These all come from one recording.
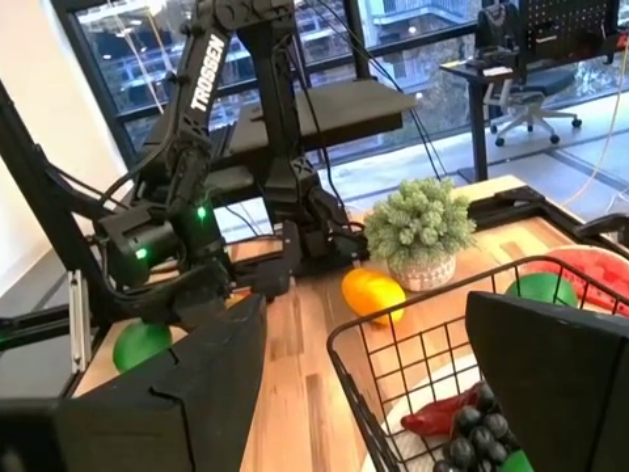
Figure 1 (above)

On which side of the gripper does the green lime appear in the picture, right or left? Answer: right
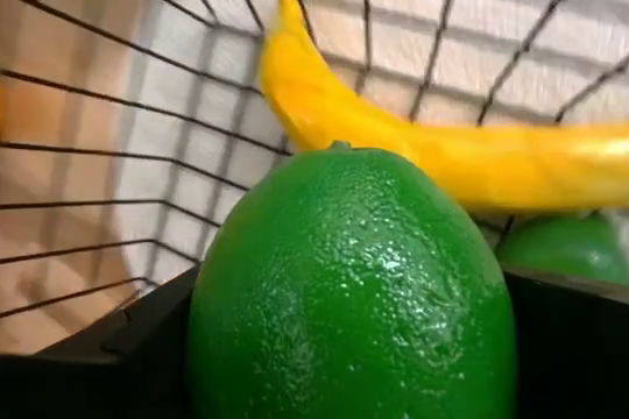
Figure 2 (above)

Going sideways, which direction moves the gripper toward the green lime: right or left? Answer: right
